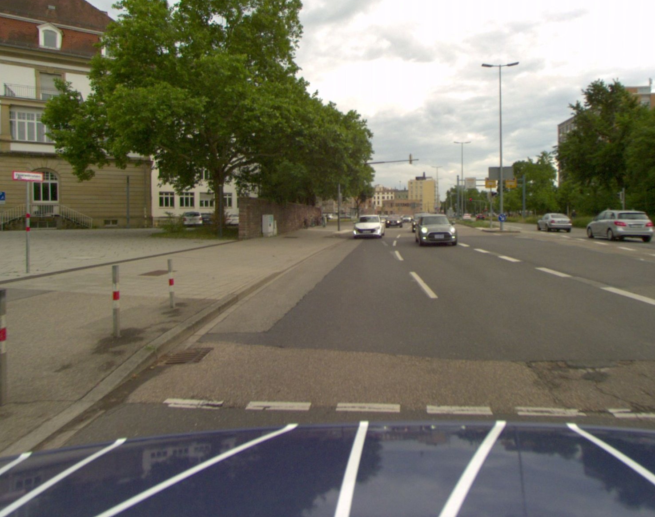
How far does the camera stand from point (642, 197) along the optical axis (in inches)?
1535

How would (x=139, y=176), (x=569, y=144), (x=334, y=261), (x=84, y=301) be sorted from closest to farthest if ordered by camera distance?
(x=84, y=301) < (x=334, y=261) < (x=139, y=176) < (x=569, y=144)

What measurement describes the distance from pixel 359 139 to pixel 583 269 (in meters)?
15.7

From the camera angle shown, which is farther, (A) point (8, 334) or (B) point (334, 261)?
(B) point (334, 261)

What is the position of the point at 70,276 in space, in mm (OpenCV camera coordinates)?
(-6110, 383, 10490)

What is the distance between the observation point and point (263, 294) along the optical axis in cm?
892

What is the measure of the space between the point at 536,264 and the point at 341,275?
5.92m

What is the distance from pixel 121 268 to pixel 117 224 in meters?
26.9

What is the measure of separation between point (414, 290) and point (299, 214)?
2807 centimetres

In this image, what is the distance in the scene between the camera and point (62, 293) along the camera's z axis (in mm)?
8523

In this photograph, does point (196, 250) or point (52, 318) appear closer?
point (52, 318)

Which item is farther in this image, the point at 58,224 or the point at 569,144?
the point at 569,144

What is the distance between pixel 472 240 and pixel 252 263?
42.3 feet

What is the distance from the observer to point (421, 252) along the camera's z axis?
16.1 meters

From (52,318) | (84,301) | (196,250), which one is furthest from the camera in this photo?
(196,250)

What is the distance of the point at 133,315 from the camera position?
6.83 m

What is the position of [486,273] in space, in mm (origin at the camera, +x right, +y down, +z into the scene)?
(4247, 385, 10444)

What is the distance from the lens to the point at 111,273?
11.0 m

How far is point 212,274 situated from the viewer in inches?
436

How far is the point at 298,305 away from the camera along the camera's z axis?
25.4 ft

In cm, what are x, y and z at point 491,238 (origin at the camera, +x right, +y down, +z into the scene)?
(932, -115, 2199)

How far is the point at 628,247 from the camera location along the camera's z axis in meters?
15.7

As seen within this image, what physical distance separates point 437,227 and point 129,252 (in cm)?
1282
